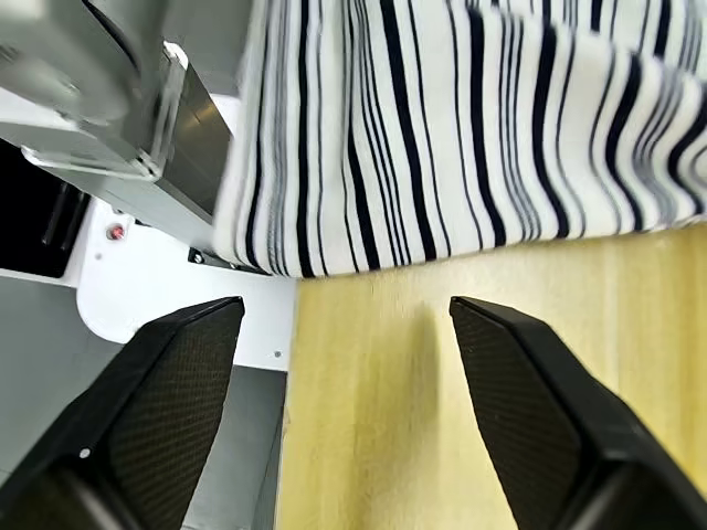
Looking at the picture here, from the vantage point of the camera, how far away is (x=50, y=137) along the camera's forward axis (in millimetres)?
217

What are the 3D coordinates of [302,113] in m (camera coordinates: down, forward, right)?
(-0.065, 0.126, -0.019)

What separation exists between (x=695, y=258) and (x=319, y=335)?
0.152 metres

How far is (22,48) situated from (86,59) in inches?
0.92

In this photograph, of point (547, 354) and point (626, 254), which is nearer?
point (547, 354)

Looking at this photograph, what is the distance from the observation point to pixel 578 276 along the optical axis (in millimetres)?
131

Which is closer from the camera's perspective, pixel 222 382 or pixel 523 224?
pixel 222 382

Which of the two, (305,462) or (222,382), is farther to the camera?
(305,462)

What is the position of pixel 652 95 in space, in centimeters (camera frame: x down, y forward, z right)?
(-6.9, 12.1, 11.0)

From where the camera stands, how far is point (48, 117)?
20.2 cm

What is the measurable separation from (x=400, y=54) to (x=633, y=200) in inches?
4.14

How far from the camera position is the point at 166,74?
259mm

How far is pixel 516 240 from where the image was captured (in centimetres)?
12.9

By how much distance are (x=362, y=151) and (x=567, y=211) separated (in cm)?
8.1

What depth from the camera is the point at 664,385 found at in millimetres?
128

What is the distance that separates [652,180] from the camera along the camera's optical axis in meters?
0.128

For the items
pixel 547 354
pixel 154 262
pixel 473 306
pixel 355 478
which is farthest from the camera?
pixel 154 262

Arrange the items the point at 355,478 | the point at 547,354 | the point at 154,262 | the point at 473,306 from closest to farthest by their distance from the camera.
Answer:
the point at 547,354 < the point at 473,306 < the point at 355,478 < the point at 154,262

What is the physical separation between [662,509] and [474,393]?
0.155 feet

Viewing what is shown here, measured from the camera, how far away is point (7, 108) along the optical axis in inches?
7.97

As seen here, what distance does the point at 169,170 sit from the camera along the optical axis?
27.9cm

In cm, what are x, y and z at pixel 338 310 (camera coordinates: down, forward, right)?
(1.0, 13.0, -0.5)
